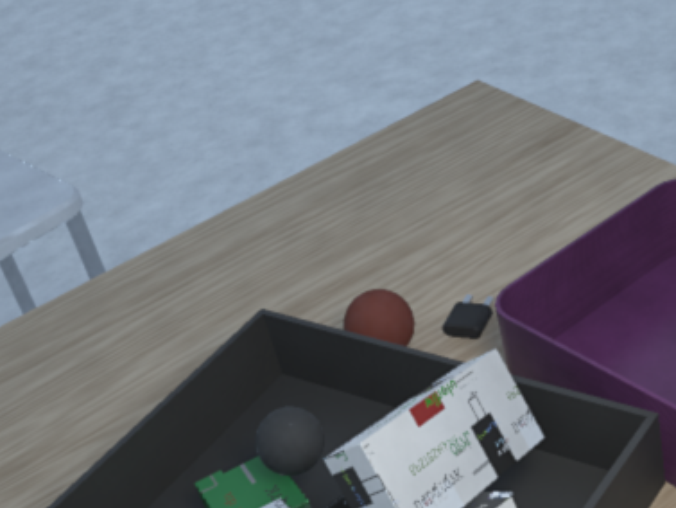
### From where this photo was taken, how far away is the point at (479,334) (centimetres)? Digits only.
119.7

### Which has the lower depth value, the box at (253,505) or the plug at (468,318)?
box

### Could you estimate how far the point at (386,119) is from the camera (centimetres)? Digits only.
297.5

### Can you tell how far the point at (133,480) is from the camera (centimetres)? Digits only.
108.9

